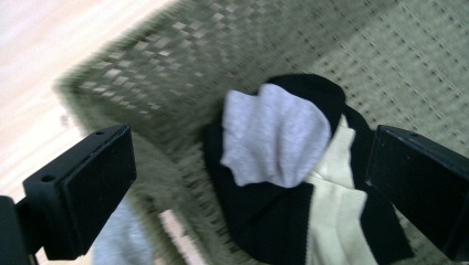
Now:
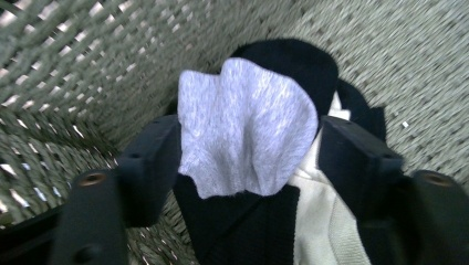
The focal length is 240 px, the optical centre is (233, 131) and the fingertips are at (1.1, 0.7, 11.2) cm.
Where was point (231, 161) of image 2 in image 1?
[266, 155]
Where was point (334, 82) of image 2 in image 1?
[342, 107]
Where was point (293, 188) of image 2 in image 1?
[310, 185]
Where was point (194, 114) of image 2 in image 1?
[237, 121]
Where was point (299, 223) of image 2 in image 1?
[312, 216]
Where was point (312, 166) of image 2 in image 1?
[323, 169]
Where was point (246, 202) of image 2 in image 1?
[272, 191]
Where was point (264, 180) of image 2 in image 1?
[287, 175]
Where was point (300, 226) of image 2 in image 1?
[313, 219]
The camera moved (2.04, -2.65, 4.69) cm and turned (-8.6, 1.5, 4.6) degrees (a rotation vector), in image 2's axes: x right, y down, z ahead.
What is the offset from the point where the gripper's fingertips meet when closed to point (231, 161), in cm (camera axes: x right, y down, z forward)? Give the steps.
Same point in image 1: (266, 155)
Lens distortion: small
Without the rotation = (266, 155) rotated by (8.6, -1.5, -4.6) degrees = (260, 116)
Parallax in y = 116 - 161 = -45 px
Pixels from centre = 116 - 131 = -15 px
Depth = (focal length * move down - pixels from centre * move ahead) / parallax = (240 * (-2.65) - (-15) * 4.69) / (-45) = (-636 - (-70.35)) / (-45) = -565.65 / (-45) = 12.6 cm
Right of the camera = (x - centre x) * depth / focal length = (231 - 233) * 12.6 / 240 = -0.1 cm
Down from the camera = (y - centre y) * depth / focal length = (161 - 131) * 12.6 / 240 = 1.6 cm
Offset = (right, down, depth) - fingertips = (-0.1, 1.6, 12.6) - (1.1, 0.7, 11.2) = (-1.2, 0.9, 1.4) cm
If I closed now, would that point be between the fingertips? maybe
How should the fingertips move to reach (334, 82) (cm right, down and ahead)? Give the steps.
Same point in image 1: (342, 107)
Lens distortion: small
Without the rotation = (342, 107) rotated by (8.6, -1.5, -4.6) degrees = (334, 62)
Parallax in y = 62 - 82 = -20 px
Pixels from centre = 62 - 131 = -69 px
Depth = (focal length * move down - pixels from centre * move ahead) / parallax = (240 * (-2.65) - (-69) * 4.69) / (-20) = (-636 - (-323.61)) / (-20) = -312.39 / (-20) = 15.6 cm
Right of the camera = (x - centre x) * depth / focal length = (334 - 233) * 15.6 / 240 = 6.6 cm
Down from the camera = (y - centre y) * depth / focal length = (82 - 131) * 15.6 / 240 = -3.2 cm
Offset = (right, down, depth) - fingertips = (6.6, -3.2, 15.6) - (1.1, 0.7, 11.2) = (5.5, -3.9, 4.4) cm
If I closed now, would that point be between the fingertips? no
